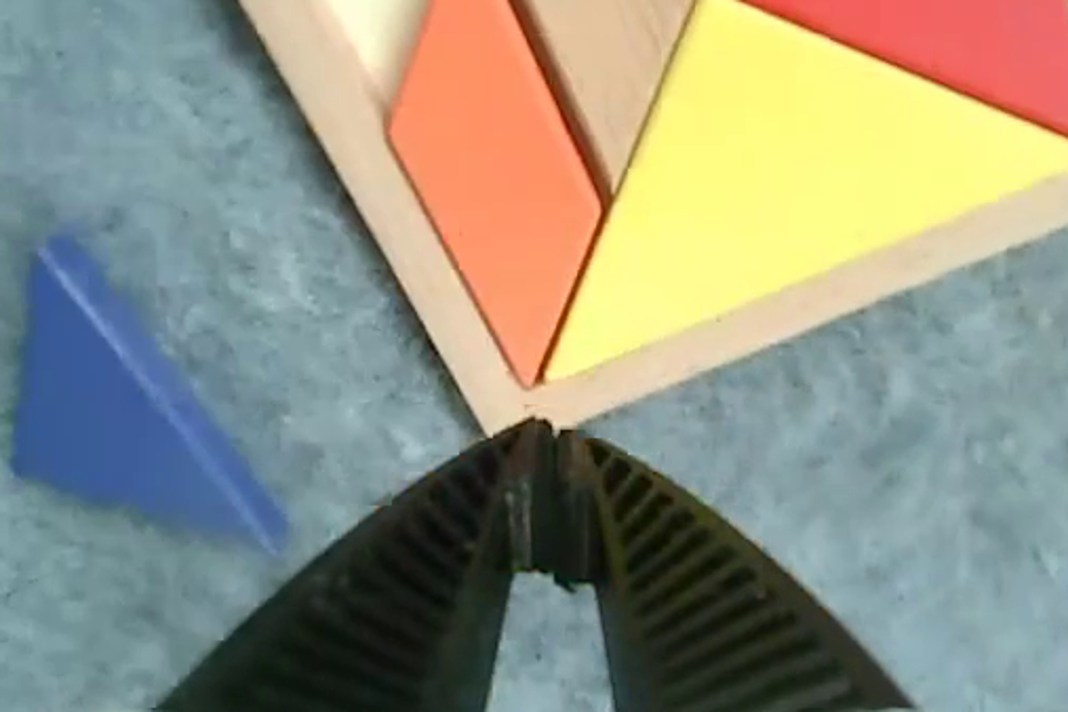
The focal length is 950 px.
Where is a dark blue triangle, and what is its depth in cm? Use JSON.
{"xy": [119, 405], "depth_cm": 15.7}
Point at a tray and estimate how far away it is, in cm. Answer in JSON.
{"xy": [866, 266], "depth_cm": 15.6}
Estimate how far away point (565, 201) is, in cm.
14.9
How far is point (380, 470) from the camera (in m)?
0.173
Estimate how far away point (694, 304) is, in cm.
15.6
